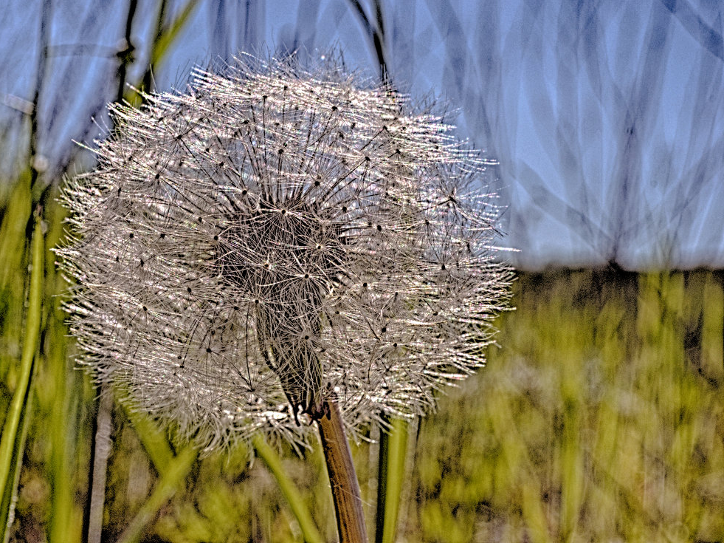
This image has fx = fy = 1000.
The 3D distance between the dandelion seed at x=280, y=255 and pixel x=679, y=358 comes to 0.076 m.
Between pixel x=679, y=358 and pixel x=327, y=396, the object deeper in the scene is pixel x=679, y=358.
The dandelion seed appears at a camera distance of 0.097 m.
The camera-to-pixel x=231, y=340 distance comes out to 0.100 m.
